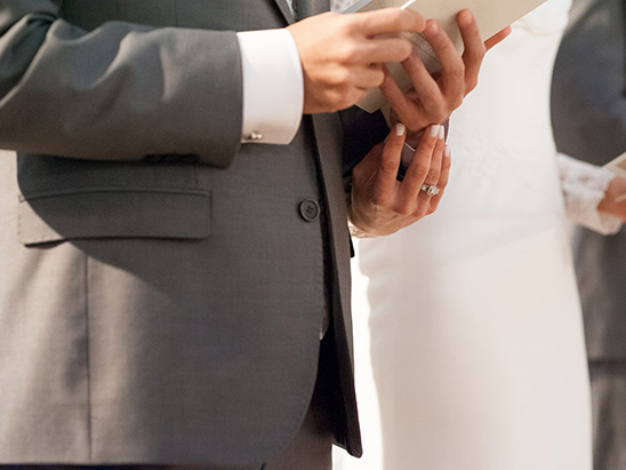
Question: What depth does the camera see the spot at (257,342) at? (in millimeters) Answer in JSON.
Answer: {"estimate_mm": 882}

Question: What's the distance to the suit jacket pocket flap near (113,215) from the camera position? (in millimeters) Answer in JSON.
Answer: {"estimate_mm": 853}

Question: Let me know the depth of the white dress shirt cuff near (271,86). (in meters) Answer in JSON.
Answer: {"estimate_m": 0.865}

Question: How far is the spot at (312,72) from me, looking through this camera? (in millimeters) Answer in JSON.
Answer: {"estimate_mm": 877}

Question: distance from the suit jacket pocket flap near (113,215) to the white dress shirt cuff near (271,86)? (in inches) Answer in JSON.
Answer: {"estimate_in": 6.3}

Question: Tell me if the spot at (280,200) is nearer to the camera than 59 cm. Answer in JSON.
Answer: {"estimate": false}

